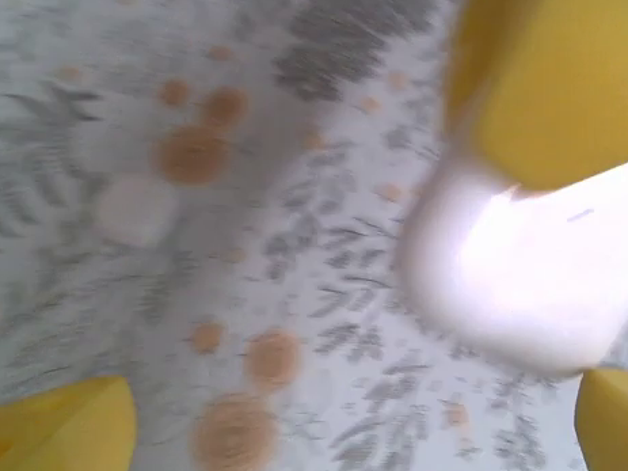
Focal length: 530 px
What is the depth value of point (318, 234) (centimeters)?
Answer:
31.4 centimeters
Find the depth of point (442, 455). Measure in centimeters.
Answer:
25.8 centimeters
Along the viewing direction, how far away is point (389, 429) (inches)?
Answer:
10.4 inches
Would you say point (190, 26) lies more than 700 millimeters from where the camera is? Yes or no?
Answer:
no
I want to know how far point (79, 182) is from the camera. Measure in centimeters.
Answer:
34.0 centimeters
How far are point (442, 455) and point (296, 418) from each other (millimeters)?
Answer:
74 millimeters
